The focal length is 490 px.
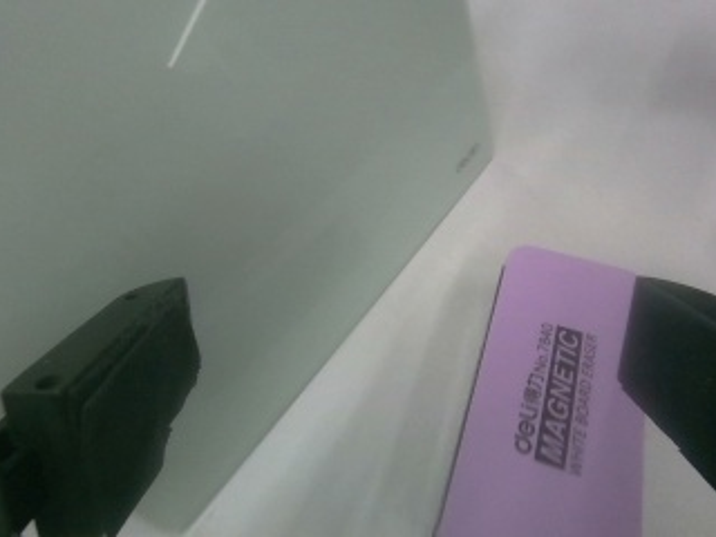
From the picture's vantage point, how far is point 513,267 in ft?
0.58

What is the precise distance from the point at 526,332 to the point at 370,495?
0.247ft

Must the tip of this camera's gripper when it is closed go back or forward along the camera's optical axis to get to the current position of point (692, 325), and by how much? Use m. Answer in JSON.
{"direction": "back", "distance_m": 0.037}

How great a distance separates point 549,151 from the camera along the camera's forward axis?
0.26 m

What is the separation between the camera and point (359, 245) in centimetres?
18.6

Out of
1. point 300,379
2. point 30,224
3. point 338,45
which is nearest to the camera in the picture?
point 30,224

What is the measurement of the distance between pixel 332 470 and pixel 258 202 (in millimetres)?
93

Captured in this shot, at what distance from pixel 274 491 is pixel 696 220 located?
220 millimetres

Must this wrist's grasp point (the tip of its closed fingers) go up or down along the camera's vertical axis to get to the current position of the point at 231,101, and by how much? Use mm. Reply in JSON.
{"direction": "up", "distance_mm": 52}

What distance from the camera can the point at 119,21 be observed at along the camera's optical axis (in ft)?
0.34

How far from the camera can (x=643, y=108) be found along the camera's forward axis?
274 mm

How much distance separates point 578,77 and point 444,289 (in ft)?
0.59

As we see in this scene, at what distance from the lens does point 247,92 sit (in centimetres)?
13.4

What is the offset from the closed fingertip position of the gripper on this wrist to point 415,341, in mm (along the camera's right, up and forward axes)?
(13, -21, 79)

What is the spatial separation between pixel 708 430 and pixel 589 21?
33.6 centimetres

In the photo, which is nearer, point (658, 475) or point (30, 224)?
point (30, 224)

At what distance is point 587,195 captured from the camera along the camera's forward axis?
0.777 ft

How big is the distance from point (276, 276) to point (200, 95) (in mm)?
60

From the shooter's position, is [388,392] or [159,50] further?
[388,392]

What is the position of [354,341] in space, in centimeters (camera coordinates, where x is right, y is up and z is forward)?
(-0.1, -2.9, 19.3)

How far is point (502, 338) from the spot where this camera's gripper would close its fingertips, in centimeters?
6.3

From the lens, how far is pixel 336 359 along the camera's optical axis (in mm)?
189

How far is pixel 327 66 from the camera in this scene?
155 mm

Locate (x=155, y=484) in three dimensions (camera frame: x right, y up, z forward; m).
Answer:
(-0.060, -0.064, 0.142)

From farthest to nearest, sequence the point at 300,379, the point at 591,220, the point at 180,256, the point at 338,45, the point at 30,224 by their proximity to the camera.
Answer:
1. the point at 591,220
2. the point at 300,379
3. the point at 338,45
4. the point at 180,256
5. the point at 30,224

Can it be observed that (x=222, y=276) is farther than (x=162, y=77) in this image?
Yes

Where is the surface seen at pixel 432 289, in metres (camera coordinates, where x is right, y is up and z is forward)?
(0.032, -0.009, 0.206)
